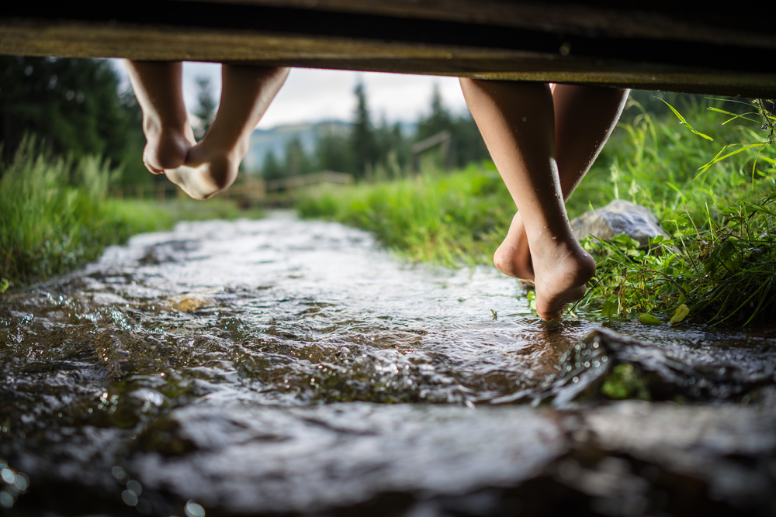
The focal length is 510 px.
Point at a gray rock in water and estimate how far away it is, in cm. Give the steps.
Location: (618, 222)
Edges: (571, 221), (659, 224)
Size in the image = sqrt((659 - 571)**2 + (224 - 221)**2) = 88 px
Actual size ~ 20.0 cm
Depth = focal length * actual size / size in the image = 510 * 20.0 / 88 = 115.9 cm
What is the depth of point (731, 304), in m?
0.871
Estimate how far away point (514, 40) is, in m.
0.698
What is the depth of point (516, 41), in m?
0.698
